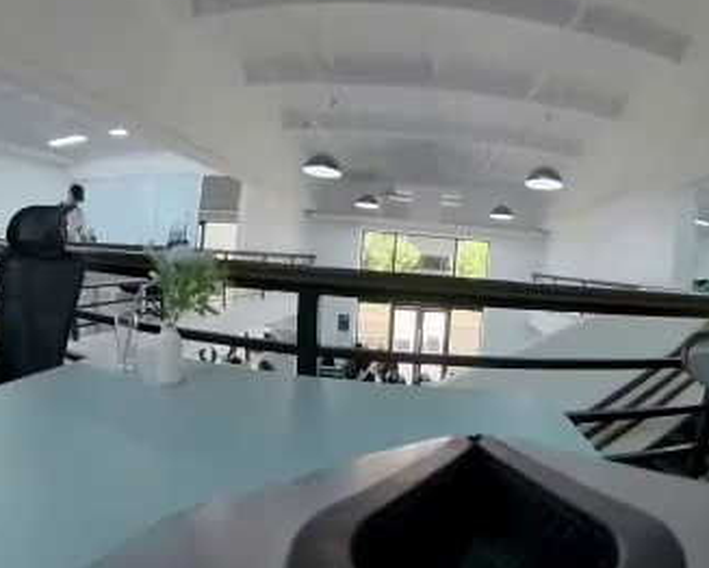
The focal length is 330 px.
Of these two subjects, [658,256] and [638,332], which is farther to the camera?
[658,256]

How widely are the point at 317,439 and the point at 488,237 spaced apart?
6472 millimetres

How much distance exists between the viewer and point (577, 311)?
0.773 metres

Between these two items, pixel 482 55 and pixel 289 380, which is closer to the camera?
pixel 289 380

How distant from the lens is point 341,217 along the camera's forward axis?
7685mm

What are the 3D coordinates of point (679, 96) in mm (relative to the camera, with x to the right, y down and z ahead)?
(3693, -2364, 2242)

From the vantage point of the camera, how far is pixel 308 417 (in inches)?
25.01

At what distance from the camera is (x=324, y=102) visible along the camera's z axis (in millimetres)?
5416

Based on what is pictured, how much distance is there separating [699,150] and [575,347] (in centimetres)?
291.9

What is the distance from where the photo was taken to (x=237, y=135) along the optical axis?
17.198 feet

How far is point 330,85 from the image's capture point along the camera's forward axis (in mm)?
4774

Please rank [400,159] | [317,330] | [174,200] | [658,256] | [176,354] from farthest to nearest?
[400,159] > [174,200] > [658,256] > [317,330] > [176,354]

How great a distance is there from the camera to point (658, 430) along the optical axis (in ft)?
5.558

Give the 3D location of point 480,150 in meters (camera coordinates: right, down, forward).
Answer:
(2.311, -2.635, 5.698)

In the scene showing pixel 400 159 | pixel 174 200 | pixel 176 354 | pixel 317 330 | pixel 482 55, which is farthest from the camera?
pixel 400 159

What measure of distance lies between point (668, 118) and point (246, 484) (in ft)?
16.530

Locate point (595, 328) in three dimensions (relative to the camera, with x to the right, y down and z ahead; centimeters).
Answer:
(178.1, 36.7, 199.3)

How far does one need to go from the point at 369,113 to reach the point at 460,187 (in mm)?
2394

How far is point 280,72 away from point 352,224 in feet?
11.917

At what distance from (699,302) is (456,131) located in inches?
212.57

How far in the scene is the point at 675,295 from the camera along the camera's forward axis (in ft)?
2.225

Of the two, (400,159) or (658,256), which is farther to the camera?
(400,159)

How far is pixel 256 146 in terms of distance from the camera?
19.008 ft
